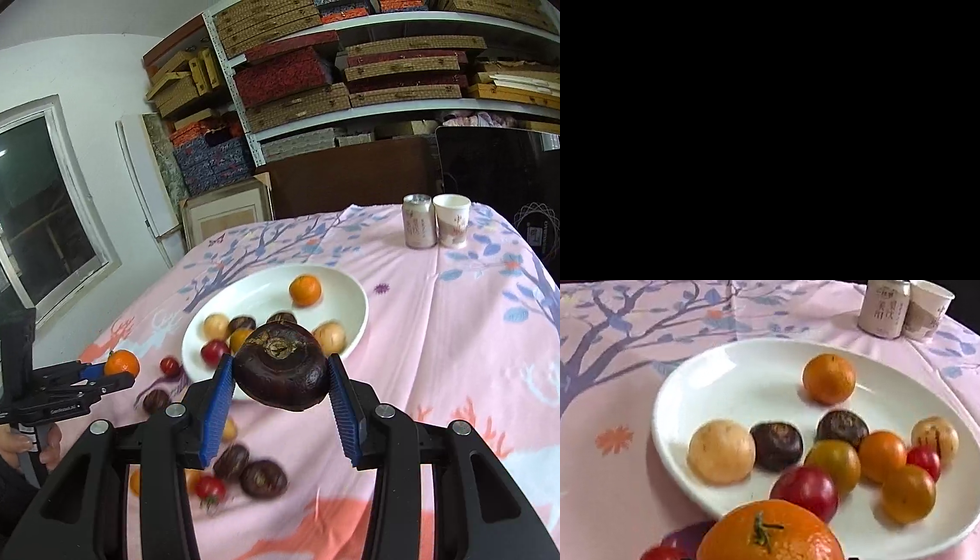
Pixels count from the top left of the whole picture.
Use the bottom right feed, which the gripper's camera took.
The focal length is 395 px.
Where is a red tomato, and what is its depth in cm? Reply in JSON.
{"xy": [804, 491], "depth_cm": 21.6}
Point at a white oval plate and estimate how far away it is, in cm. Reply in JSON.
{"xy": [748, 371], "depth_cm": 35.2}
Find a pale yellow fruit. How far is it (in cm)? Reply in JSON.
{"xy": [721, 452], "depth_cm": 24.2}
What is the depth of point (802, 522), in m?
0.110
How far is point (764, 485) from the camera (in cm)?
26.3
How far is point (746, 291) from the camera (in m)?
0.582
